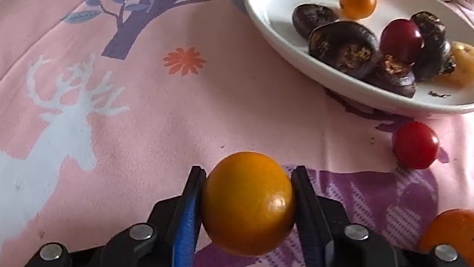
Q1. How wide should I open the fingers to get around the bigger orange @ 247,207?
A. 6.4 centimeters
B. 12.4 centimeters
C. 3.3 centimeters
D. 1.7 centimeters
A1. C

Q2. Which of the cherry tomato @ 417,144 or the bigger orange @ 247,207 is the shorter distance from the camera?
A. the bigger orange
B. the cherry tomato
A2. A

